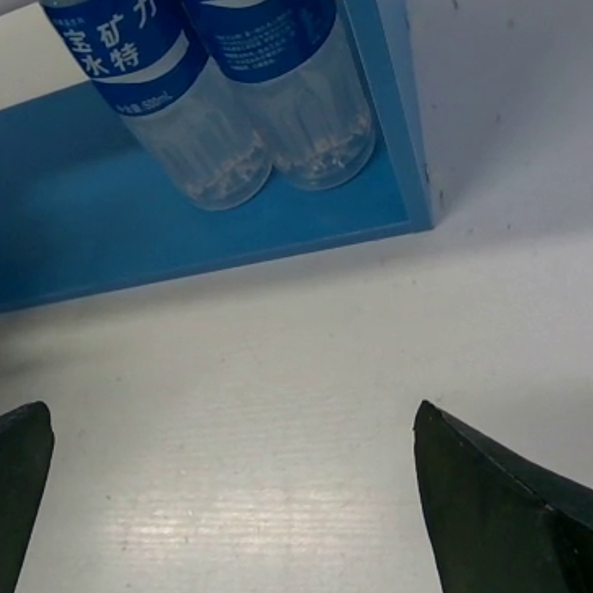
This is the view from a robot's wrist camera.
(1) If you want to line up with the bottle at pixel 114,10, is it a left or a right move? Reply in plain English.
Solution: Left, judging by the image.
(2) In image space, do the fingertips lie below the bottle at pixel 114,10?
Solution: Yes.
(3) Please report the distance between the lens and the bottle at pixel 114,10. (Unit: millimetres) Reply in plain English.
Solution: Approximately 281 millimeters.
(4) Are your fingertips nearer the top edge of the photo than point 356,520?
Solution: Yes.
